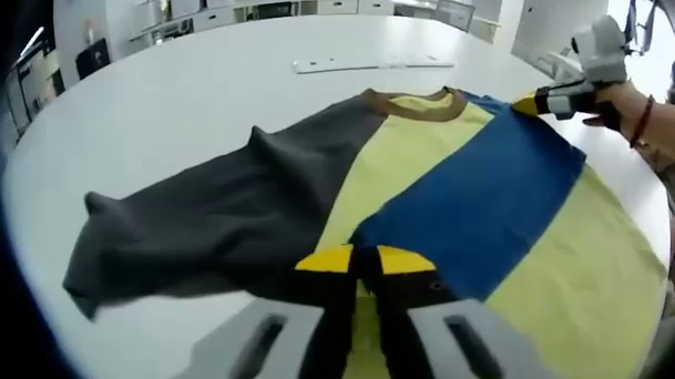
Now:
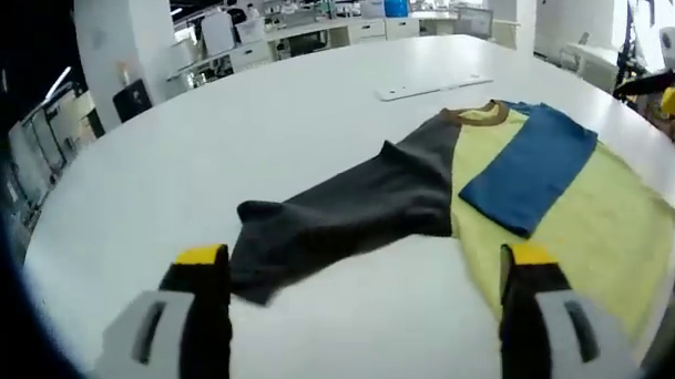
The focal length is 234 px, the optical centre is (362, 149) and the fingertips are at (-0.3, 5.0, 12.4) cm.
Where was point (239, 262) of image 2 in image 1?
[73, 264]
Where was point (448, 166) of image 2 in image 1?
[336, 180]
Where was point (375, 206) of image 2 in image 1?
[193, 231]
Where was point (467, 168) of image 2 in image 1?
[370, 187]
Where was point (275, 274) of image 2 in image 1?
[94, 288]
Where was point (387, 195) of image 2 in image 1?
[217, 218]
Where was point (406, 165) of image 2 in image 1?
[272, 168]
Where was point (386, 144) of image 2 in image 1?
[254, 133]
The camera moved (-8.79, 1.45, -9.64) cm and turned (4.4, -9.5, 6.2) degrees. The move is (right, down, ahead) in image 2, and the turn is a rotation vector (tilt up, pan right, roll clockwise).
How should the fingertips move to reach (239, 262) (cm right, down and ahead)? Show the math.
In image 1: (73, 264)
Lens distortion: too large to triangulate
Depth ≈ 17.1 cm
Right of the camera ≈ -10.9 cm
Down from the camera ≈ 10.0 cm
From the fingertips = (right, down, depth) − fingertips = (-10.9, 10.0, 17.1) − (-0.3, 5.0, 12.4) = (-10.6, 5.0, 4.7) cm
Between the fingers? no
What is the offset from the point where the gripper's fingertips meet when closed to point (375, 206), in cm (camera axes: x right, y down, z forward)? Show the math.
In image 1: (193, 231)
Lens distortion: too large to triangulate
Depth ≈ 21.3 cm
Right of the camera = (x − centre x) × depth / focal length = (375 − 362) × 21.3 / 234 = 1.2 cm
Down from the camera = (y − centre y) × depth / focal length = (206 − 149) × 21.3 / 234 = 5.2 cm
From the fingertips = (right, down, depth) − fingertips = (1.2, 5.2, 21.3) − (-0.3, 5.0, 12.4) = (1.5, 0.2, 8.9) cm
Between the fingers? no
